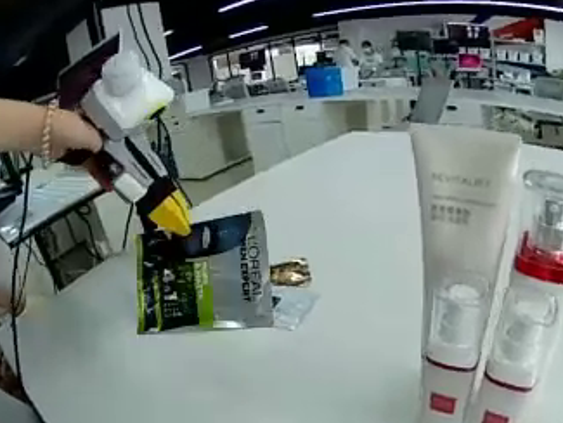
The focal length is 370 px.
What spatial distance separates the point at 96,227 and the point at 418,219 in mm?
1935

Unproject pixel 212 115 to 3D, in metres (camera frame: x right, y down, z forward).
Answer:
(-0.685, -0.983, 3.535)

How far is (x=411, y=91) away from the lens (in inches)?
107.22

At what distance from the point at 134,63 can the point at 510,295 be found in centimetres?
34.3

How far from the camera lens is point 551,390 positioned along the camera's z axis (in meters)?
0.195

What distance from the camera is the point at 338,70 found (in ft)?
9.144

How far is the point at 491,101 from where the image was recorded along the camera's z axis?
205.4 centimetres

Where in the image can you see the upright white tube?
[461, 283]

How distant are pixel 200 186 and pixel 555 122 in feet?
12.010

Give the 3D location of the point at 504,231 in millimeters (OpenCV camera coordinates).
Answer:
(119, 5, 169)

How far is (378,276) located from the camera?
385mm

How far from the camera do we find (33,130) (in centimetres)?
29.8

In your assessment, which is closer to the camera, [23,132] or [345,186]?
[23,132]

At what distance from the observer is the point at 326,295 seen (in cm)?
36.9

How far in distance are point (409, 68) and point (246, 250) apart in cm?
533.5

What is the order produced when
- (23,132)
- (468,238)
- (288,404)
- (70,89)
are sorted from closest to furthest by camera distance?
(468,238), (288,404), (23,132), (70,89)

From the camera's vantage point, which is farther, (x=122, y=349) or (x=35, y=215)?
(x=35, y=215)

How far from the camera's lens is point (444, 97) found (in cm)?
183.2
